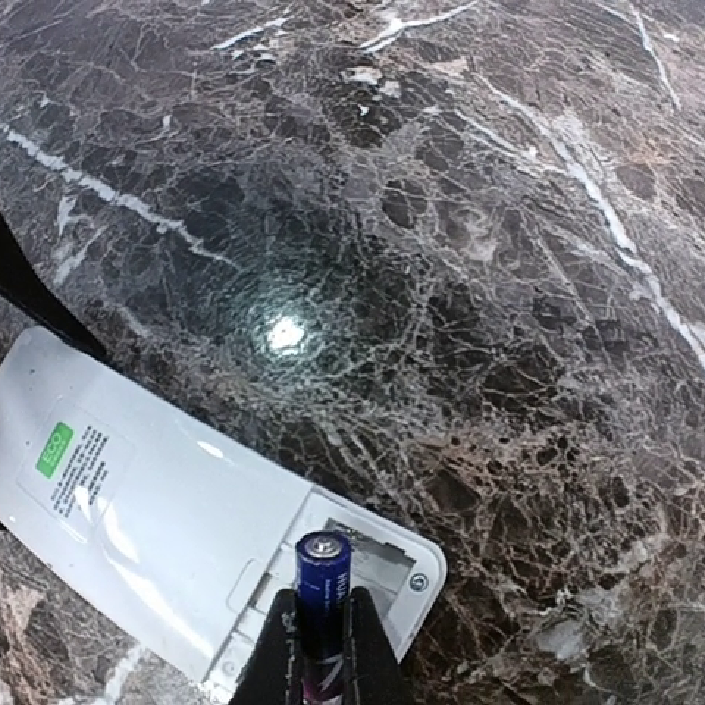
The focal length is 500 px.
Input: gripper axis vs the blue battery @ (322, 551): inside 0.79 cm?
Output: no
